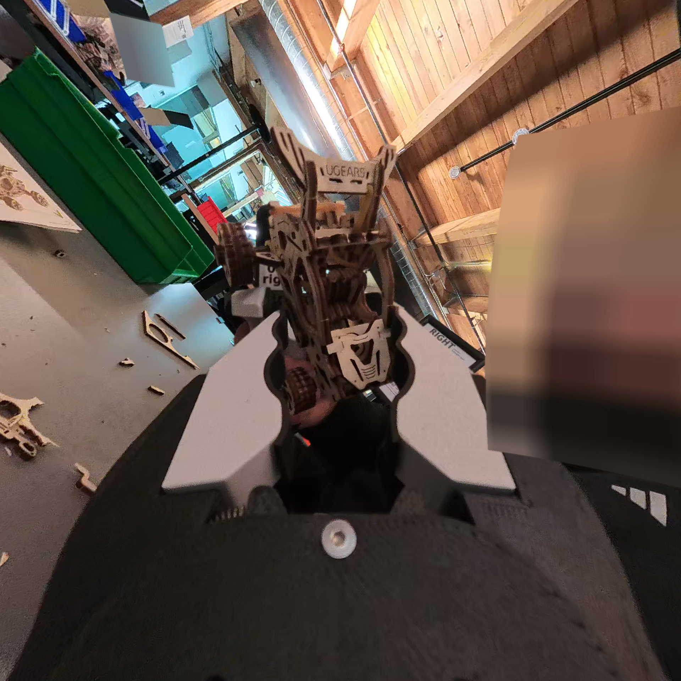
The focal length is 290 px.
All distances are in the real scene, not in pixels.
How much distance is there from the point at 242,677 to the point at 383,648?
1.8 cm

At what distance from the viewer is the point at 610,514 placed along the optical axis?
22.2 cm

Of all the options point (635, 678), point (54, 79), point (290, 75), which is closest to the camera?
point (635, 678)

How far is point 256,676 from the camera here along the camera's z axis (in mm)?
36

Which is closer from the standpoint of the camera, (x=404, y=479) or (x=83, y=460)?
(x=404, y=479)

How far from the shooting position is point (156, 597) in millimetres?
43

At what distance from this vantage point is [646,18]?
1.613 metres

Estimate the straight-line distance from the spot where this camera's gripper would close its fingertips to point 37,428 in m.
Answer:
0.192

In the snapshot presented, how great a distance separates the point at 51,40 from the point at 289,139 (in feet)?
9.484

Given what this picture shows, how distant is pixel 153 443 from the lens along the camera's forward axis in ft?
0.229

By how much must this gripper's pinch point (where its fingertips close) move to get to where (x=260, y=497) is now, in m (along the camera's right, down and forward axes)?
(-0.016, 0.047, -0.093)

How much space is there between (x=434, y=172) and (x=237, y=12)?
3.463 m

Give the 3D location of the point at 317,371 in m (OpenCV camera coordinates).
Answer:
(-0.012, 0.017, 0.151)

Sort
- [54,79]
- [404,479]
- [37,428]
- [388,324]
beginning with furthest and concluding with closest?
1. [54,79]
2. [37,428]
3. [388,324]
4. [404,479]

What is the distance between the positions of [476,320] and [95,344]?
4.777 meters

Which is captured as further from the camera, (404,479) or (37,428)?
(37,428)

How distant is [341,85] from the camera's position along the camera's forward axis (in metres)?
3.781

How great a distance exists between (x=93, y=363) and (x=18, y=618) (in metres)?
0.180

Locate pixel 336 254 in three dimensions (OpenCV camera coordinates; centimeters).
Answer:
(-0.2, -3.8, 12.5)

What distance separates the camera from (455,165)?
3.317 m

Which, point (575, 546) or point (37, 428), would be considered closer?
point (575, 546)

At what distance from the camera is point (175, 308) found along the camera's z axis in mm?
517

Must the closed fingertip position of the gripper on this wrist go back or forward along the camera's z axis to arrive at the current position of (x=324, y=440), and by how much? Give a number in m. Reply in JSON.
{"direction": "forward", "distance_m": 0.230}

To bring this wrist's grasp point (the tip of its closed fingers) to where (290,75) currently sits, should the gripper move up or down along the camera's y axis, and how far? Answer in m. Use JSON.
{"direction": "up", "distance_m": 3.497}

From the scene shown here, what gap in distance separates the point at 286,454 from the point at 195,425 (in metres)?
0.025

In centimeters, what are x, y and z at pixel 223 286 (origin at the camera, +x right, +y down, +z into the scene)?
(-114.2, -53.3, 280.0)

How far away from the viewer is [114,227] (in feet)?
1.342
